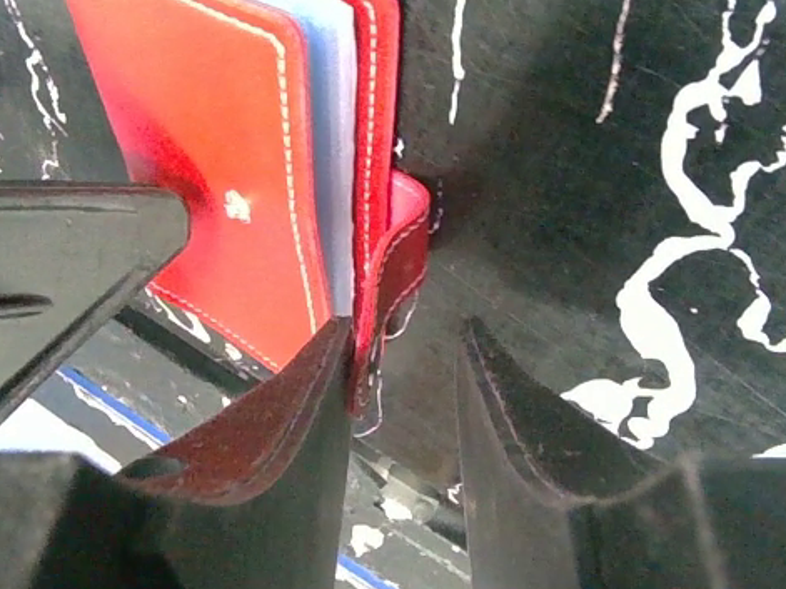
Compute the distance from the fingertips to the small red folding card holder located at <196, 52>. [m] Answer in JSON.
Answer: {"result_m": 0.066}
